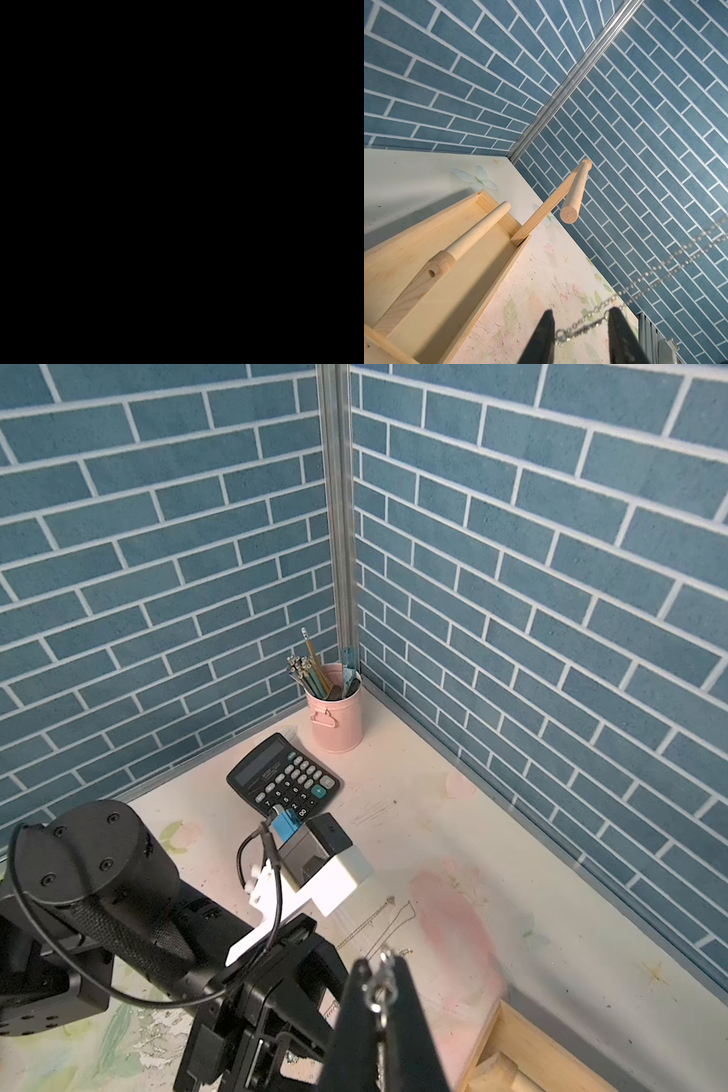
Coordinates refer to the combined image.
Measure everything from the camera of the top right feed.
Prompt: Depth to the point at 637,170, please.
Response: around 64.3 cm

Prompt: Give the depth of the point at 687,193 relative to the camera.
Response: around 57.8 cm

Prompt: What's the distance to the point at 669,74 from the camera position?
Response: around 57.7 cm

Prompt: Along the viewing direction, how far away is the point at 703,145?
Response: around 54.7 cm

